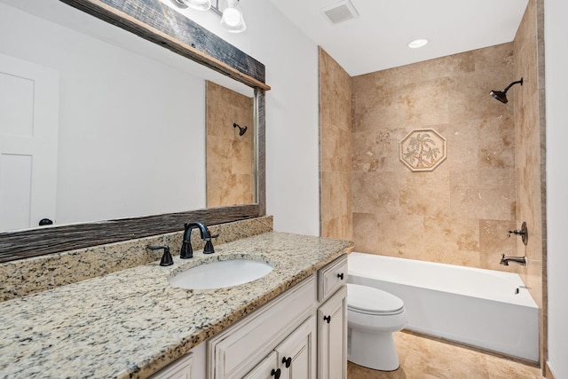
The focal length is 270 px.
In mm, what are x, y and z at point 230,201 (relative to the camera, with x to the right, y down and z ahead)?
(-297, 69, 1514)

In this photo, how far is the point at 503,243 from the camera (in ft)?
8.16

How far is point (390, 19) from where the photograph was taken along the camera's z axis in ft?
6.81

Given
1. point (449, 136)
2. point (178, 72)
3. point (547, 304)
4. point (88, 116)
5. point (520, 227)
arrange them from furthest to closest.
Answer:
point (449, 136) → point (520, 227) → point (547, 304) → point (178, 72) → point (88, 116)

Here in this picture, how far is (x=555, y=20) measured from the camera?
1.45m

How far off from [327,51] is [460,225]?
6.92 feet

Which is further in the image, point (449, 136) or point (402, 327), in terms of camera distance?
point (449, 136)

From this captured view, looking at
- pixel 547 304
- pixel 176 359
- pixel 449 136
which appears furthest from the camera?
pixel 449 136

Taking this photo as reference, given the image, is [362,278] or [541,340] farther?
[362,278]

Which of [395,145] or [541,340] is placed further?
[395,145]

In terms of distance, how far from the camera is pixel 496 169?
8.20 ft

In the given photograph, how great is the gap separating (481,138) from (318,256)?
7.68 feet

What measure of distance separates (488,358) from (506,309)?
0.36 metres

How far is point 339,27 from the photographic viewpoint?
2168mm

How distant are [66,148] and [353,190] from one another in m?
2.80

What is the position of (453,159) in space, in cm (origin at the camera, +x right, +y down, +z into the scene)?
(166, -30, 269)

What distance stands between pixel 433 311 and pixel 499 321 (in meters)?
0.41

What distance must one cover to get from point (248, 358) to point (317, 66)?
7.71 ft

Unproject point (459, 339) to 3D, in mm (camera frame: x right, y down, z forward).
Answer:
(1312, 1122, 2047)

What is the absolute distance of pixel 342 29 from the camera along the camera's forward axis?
2.21 meters

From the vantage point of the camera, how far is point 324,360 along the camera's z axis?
1.18 m

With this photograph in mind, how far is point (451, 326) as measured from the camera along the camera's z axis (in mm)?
2076

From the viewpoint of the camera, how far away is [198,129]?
136 centimetres
